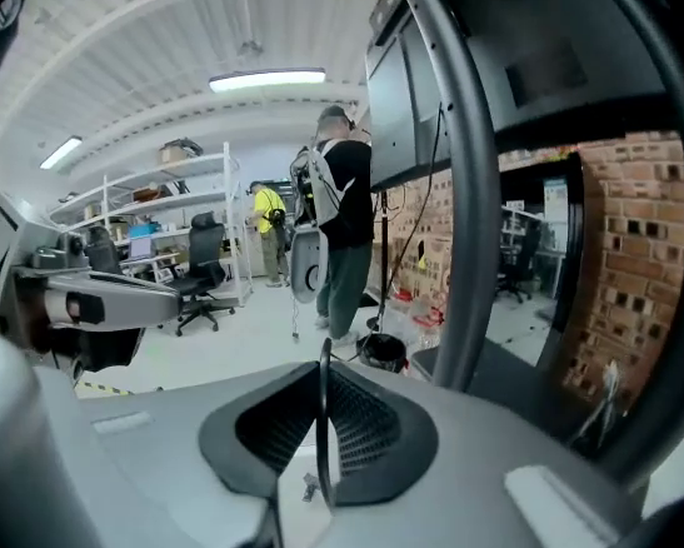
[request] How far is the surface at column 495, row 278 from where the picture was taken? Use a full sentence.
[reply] The surface at column 495, row 278 appears at a camera distance of 16.4 centimeters.
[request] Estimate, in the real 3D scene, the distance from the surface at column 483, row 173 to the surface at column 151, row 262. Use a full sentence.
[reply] Going straight from the surface at column 483, row 173 to the surface at column 151, row 262 covers 230.6 centimeters.
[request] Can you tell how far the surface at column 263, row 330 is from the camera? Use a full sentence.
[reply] The estimated depth of the surface at column 263, row 330 from the camera is 153.0 centimeters.
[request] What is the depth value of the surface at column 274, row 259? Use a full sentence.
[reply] From where the picture was taken, the surface at column 274, row 259 is about 276.1 centimeters away.
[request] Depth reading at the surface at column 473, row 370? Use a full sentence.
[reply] Seen from the camera, the surface at column 473, row 370 lies at a depth of 18.4 centimeters.
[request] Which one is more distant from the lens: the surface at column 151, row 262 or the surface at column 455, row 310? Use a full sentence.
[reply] Checking the surface at column 151, row 262 against the surface at column 455, row 310, the farther from the camera turns out to be the surface at column 151, row 262.
